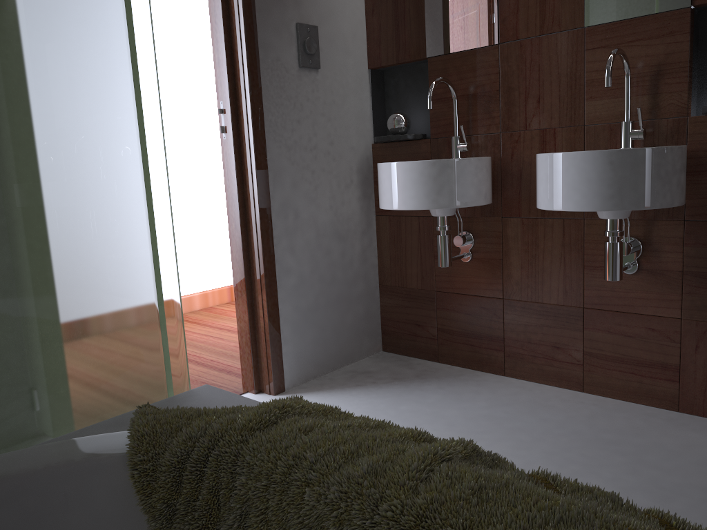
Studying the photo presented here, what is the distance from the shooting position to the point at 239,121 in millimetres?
2249

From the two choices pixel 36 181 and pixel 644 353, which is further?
pixel 644 353

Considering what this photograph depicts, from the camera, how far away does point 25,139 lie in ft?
3.14

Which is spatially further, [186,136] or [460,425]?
[186,136]

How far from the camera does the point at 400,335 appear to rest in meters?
2.77

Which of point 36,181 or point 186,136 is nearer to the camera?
point 36,181

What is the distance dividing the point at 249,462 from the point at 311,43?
1.93 metres

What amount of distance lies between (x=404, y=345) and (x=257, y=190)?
1004 mm

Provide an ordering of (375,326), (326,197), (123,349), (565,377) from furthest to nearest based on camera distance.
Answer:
1. (375,326)
2. (326,197)
3. (565,377)
4. (123,349)

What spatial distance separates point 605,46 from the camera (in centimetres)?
199

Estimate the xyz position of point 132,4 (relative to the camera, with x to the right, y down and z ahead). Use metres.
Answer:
(-0.39, -0.46, 1.07)

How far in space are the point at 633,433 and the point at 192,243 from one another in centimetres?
283

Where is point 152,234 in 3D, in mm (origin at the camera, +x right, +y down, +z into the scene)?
(-371, -55, 1127)

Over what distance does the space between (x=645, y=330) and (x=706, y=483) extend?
0.58 metres

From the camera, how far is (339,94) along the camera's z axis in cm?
253

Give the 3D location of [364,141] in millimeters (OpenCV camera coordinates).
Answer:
(47, -540, 2667)

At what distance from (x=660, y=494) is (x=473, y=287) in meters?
1.08

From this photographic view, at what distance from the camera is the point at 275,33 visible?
226 cm

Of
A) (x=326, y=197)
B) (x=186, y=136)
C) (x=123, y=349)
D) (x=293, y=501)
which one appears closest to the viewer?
(x=293, y=501)

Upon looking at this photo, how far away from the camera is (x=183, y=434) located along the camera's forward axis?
841mm

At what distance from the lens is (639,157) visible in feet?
5.37

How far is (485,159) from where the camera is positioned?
213 cm

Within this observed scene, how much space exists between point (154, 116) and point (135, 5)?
0.19 meters
